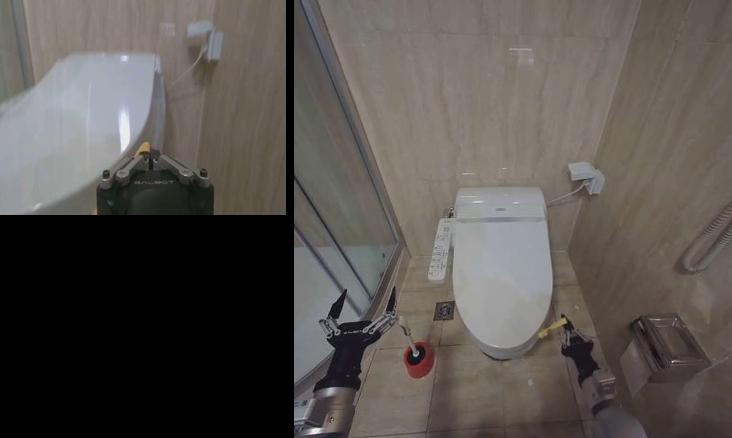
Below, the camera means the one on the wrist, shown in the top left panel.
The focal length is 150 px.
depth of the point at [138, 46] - 29.3 in.
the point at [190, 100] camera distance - 29.2 in.
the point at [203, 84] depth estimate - 28.3 in.
